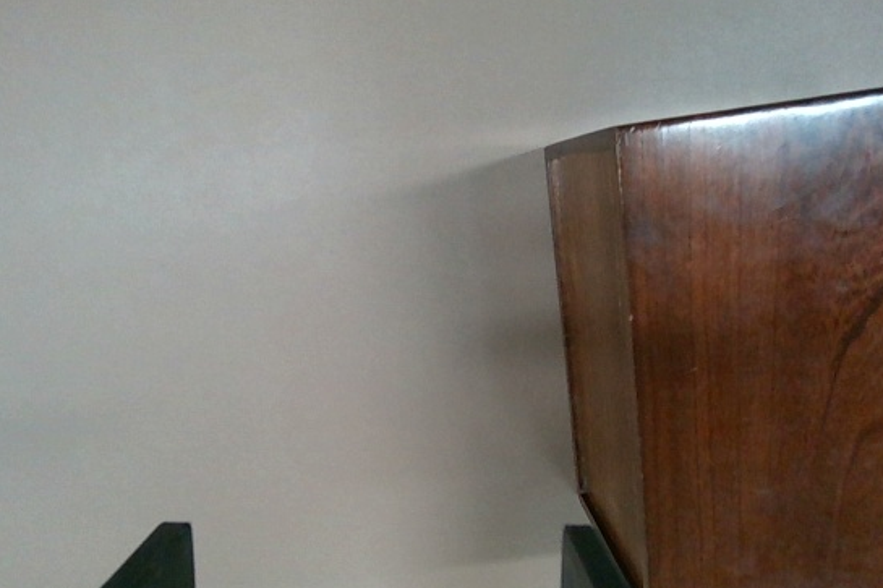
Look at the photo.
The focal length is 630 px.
Q1. The block at <744, 250>, relative to the gripper: left side or right side?
A1. right

Q2. Let me know the depth of the block at <744, 250>. No need to be exact. Spell it out.
A2. fifteen inches

Q3. wrist camera: gripper needs up or down to point at the block at <744, 250>?
A3. up

